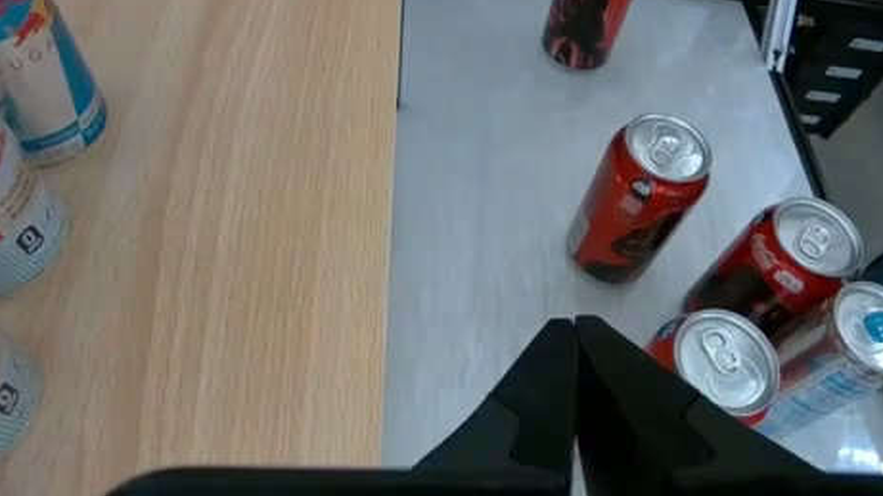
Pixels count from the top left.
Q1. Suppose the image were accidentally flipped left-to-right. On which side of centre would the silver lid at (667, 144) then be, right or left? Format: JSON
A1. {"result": "left"}

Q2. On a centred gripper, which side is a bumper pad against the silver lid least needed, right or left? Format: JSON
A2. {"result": "left"}

